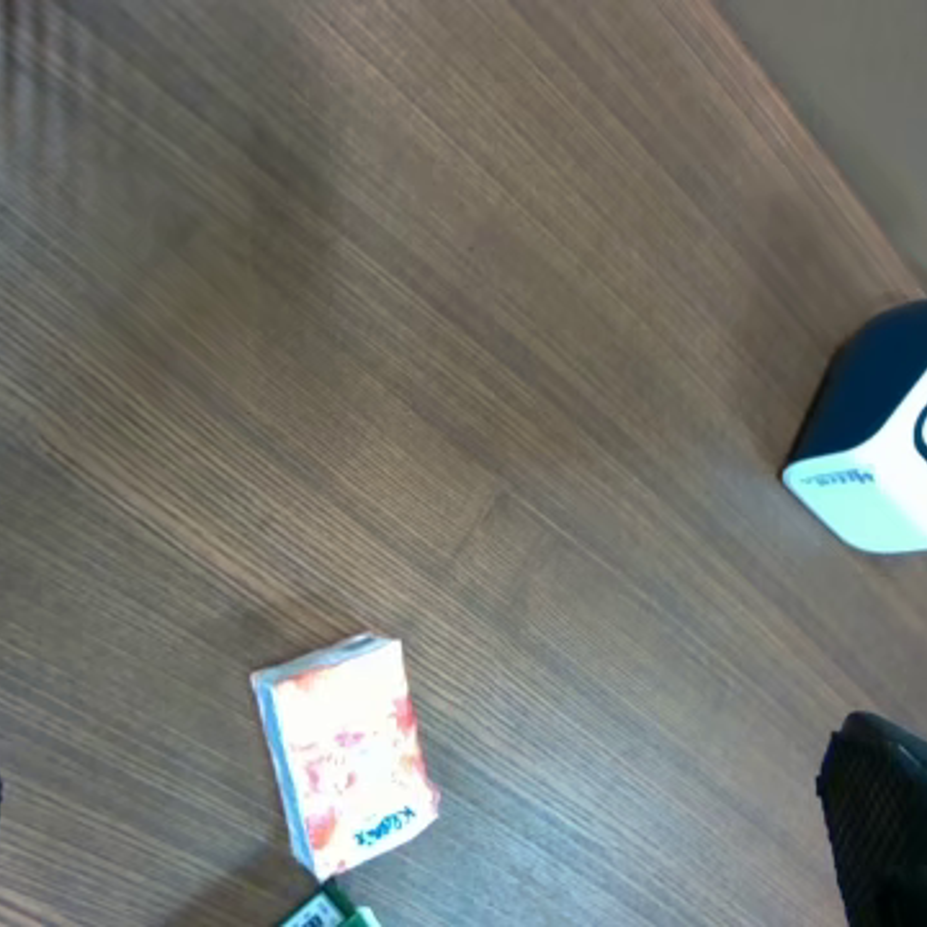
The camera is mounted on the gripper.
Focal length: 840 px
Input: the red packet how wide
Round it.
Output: 5 centimeters.
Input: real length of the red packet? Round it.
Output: 7 centimeters.
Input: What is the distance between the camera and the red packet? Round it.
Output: 29 centimeters.
